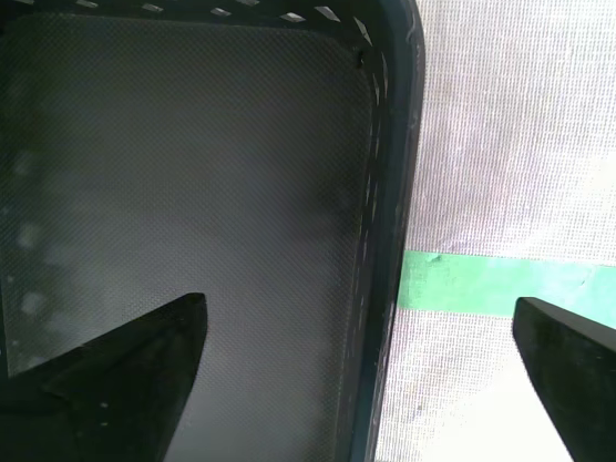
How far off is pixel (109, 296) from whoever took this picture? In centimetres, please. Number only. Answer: 14.6
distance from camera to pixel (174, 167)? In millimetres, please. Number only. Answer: 133
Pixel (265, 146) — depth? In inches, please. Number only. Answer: 5.0
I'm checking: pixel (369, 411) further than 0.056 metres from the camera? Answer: yes
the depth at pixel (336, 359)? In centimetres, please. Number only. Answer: 13.8
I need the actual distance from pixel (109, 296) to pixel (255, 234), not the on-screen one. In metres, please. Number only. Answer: 0.057
